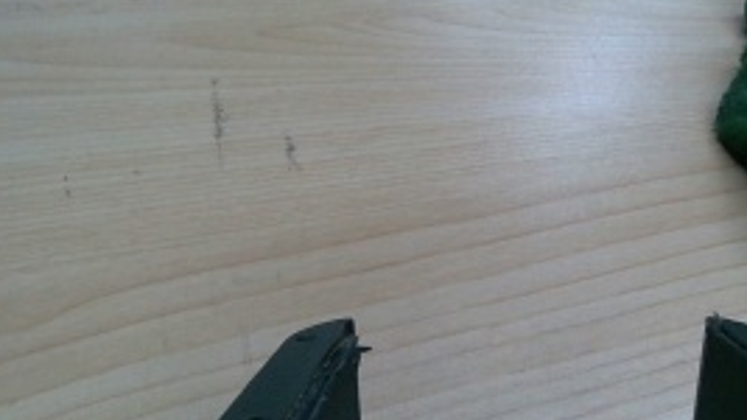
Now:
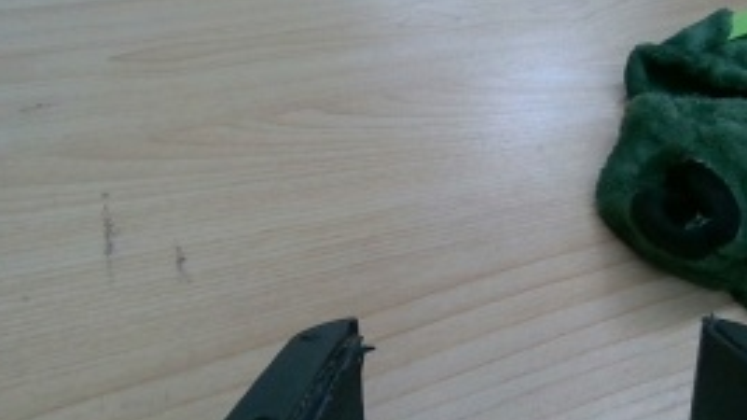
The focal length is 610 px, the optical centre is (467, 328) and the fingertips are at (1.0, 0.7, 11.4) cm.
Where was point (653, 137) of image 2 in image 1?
out of view
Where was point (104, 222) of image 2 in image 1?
[214, 107]
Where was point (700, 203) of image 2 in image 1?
out of view
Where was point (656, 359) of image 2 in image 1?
out of view
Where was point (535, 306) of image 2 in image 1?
[654, 223]
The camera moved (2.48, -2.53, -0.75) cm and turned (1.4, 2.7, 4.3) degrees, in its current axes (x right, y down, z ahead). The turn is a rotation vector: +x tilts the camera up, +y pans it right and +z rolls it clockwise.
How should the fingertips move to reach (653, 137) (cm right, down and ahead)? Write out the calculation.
In image 1: out of view, so can't triangulate
Depth ≈ 23.1 cm
Right of the camera = (x − centre x) × depth / focal length = (653 − 467) × 23.1 / 610 = 7.0 cm
Down from the camera = (y − centre y) × depth / focal length = (137 − 328) × 23.1 / 610 = -7.2 cm
Offset = (right, down, depth) − fingertips = (7.0, -7.2, 23.1) − (1.0, 0.7, 11.4) = (6.0, -7.9, 11.7) cm
If I closed now, would that point be between the fingertips? no
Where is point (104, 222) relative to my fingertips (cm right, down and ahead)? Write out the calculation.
In image 1: (214, 107)
Lens distortion: small
Corrected for the turn = (214, 107) rotated by (-1.4, -2.7, -4.3) degrees = (166, 140)
Disparity in y = 140 − 222 = -82 px
Pixels from centre = 140 − 328 = -188 px
Depth = (focal length × move down − pixels from centre × move ahead) / disparity = (610 × (-2.53) − (-188) × (-0.75)) / (-82) = (-1543.3 − 141) / (-82) = -1684.3 / (-82) = 20.5 cm
Right of the camera = (x − centre x) × depth / focal length = (104 − 467) × 20.5 / 610 = -12.2 cm
Down from the camera = (y − centre y) × depth / focal length = (222 − 328) × 20.5 / 610 = -3.6 cm
Offset = (right, down, depth) − fingertips = (-12.2, -3.6, 20.5) − (1.0, 0.7, 11.4) = (-13.2, -4.3, 9.1) cm
If I closed now, would that point be between the fingertips? no
